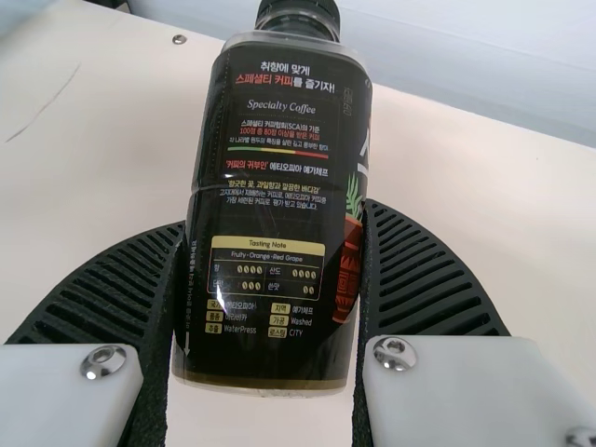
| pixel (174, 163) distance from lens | 285 mm |
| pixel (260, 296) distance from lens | 96 mm |
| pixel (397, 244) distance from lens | 100 mm |
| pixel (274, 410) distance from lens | 193 mm |
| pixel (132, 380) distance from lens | 61 mm |
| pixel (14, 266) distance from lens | 238 mm |
